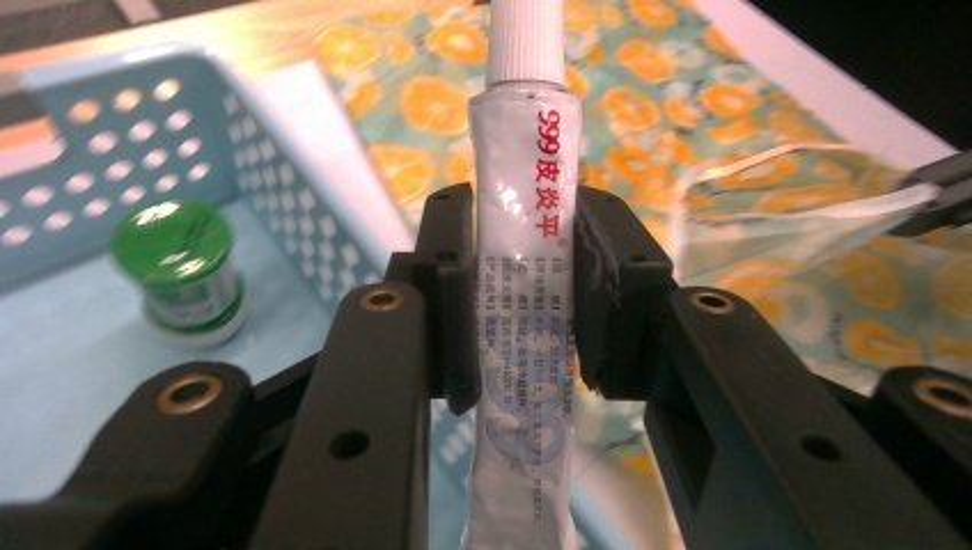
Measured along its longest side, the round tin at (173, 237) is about 2.4 inches.
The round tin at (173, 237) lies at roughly 7.2 inches from the camera.
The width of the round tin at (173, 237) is 1.4 inches.
